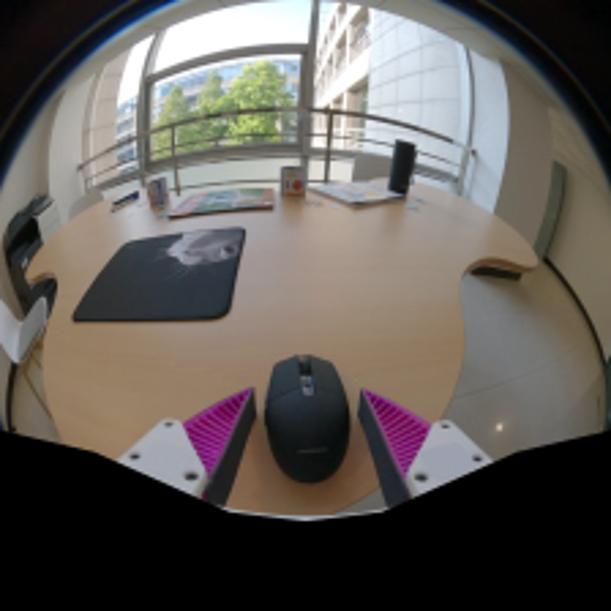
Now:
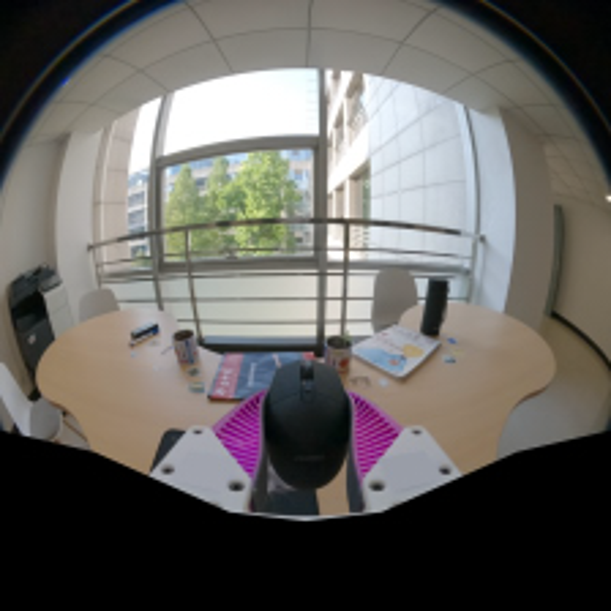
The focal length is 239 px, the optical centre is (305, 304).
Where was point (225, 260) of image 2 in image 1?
[210, 150]
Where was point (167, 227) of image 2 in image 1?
[154, 129]
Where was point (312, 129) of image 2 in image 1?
[302, 38]
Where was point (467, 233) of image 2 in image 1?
[459, 143]
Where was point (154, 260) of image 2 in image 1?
[140, 160]
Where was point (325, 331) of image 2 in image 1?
hidden
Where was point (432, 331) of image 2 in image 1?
[399, 189]
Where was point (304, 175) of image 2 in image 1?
[291, 74]
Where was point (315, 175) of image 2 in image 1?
[302, 74]
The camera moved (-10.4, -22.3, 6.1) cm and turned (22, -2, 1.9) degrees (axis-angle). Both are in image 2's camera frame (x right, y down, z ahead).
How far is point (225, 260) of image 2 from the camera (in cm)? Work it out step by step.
In image 1: (210, 150)
Lens distortion: too large to triangulate
Estimated depth ≈ 193.1 cm
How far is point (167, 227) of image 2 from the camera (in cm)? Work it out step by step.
In image 1: (154, 129)
Lens distortion: too large to triangulate
Estimated depth ≈ 175.6 cm
